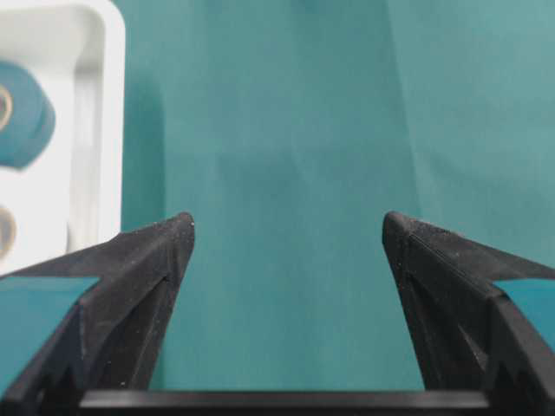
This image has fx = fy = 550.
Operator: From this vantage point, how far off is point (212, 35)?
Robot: 34.7 centimeters.
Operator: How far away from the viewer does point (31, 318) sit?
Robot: 9.1 centimeters.
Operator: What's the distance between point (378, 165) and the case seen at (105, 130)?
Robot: 14.8 centimeters.
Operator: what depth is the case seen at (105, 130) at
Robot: 27.5 centimeters.
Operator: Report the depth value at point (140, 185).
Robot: 31.2 centimeters.
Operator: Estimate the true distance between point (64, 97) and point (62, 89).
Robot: 0.6 centimeters.
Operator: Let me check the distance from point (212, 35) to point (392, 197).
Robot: 15.2 centimeters.
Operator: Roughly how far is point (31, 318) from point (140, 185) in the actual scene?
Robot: 22.5 centimeters.
